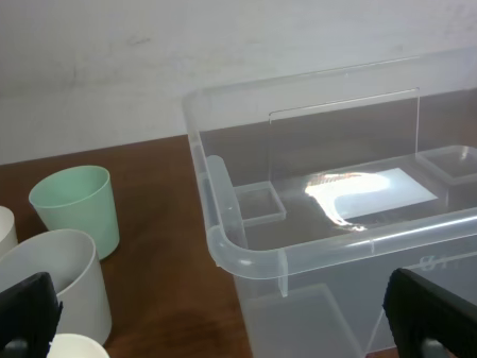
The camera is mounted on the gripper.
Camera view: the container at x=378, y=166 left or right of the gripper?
right

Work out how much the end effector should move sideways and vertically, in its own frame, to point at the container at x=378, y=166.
7.9 inches right / 5.0 inches down

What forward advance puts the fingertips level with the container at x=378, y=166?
13.3 inches

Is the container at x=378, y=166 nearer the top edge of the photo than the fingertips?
yes

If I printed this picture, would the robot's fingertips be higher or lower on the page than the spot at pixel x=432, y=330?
higher

